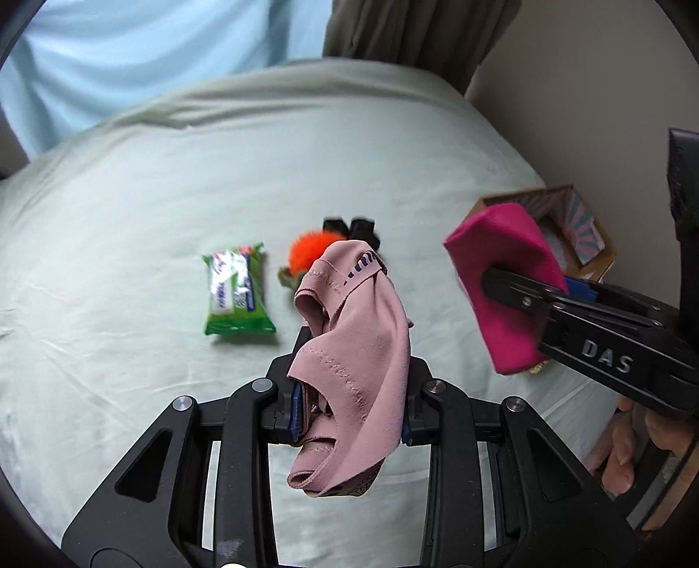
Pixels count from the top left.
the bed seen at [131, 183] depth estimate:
304 mm
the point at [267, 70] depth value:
433 mm
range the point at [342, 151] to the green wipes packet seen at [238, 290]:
277 mm
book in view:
no
